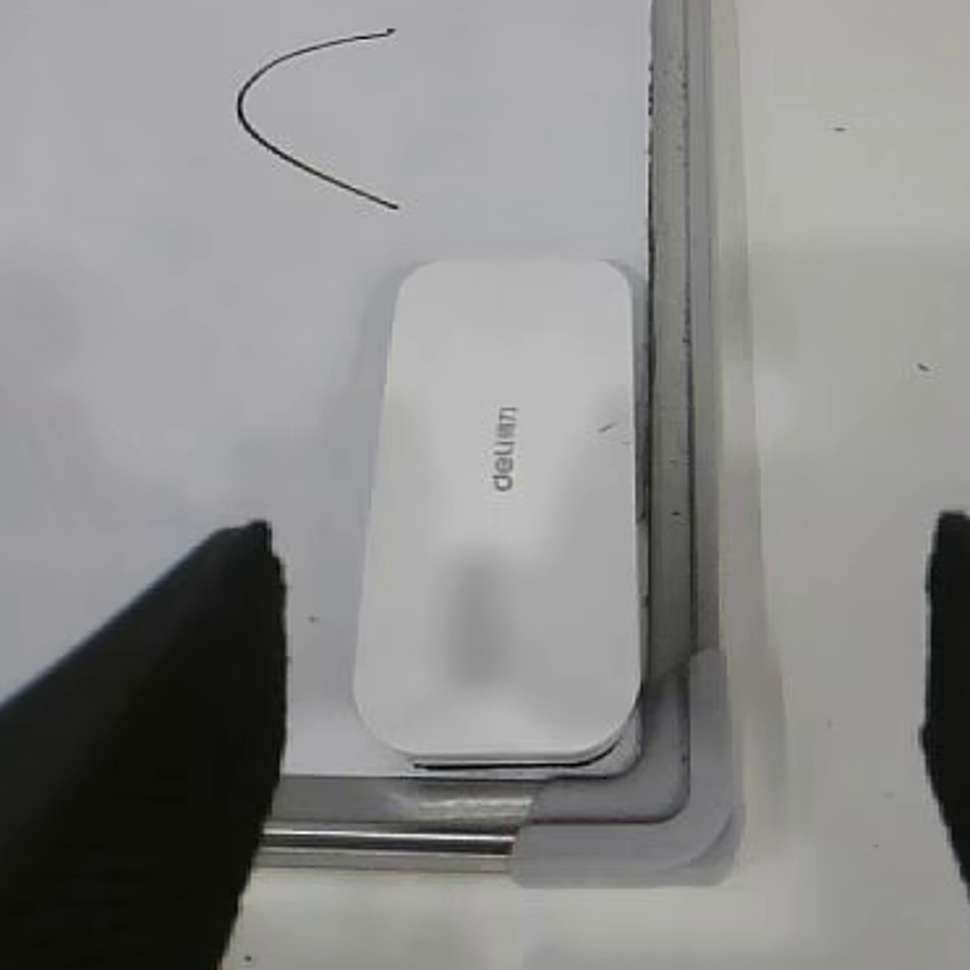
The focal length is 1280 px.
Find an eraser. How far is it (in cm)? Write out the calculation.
Position in the image: (505, 503)
Edge pixels: (369, 512), (639, 512)
Span in the image = 639 - 369 = 270 px
Physical span ~ 6.1 cm
Distance = focal length * physical span / span in the image = 1280 * 6.1 / 270 = 28.9 cm
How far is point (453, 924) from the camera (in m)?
0.282
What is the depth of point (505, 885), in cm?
28.6
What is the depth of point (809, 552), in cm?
33.0
